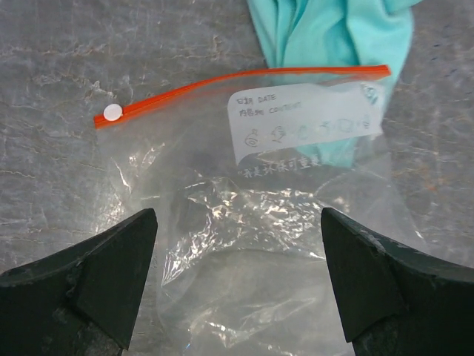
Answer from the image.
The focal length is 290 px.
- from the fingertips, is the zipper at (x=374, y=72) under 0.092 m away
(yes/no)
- No.
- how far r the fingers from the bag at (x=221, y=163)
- 13.1 cm.
